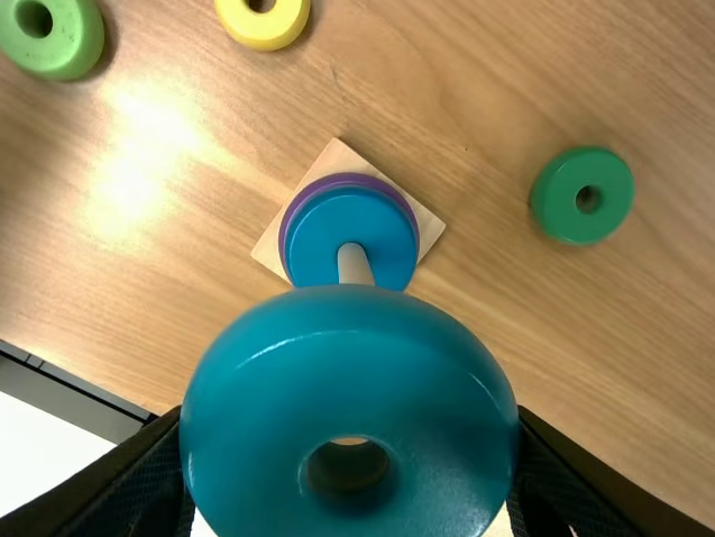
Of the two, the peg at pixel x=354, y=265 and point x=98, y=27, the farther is point x=98, y=27.
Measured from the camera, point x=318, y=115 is 25.3 cm away.
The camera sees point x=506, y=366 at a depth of 30.8 cm.
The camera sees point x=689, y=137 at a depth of 26.9 cm.
